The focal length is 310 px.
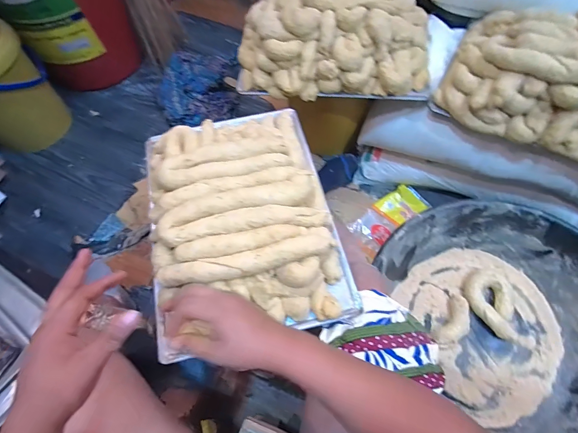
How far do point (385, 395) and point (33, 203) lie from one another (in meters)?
1.126

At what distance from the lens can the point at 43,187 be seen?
0.977 m

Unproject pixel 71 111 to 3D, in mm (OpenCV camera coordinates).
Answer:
(-785, -381, 1117)

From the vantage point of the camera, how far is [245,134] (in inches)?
22.50

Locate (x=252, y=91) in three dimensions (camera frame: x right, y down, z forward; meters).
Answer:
(-0.088, -0.301, 0.744)

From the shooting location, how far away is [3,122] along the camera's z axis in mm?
900

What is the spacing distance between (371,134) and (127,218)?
0.773 meters

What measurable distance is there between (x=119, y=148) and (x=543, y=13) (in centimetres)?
120.7

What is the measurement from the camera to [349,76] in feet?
2.249

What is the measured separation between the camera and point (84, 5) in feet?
3.364

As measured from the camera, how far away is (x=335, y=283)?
0.520 meters

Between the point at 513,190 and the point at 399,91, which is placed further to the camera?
the point at 513,190

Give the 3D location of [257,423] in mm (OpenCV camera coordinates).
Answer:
(-53, 350, 524)

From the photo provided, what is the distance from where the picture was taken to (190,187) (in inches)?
19.59

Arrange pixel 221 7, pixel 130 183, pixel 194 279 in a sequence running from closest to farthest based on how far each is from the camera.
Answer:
pixel 194 279
pixel 130 183
pixel 221 7

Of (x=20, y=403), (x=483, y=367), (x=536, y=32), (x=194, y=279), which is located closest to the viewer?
(x=20, y=403)

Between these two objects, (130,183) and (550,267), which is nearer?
(550,267)

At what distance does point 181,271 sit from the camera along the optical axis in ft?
1.487

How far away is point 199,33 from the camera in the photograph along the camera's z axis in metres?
1.290

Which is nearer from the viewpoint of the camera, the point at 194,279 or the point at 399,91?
the point at 194,279

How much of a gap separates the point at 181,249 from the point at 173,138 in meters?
0.221

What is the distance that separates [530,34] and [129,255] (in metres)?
1.081

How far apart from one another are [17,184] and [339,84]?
101.8cm
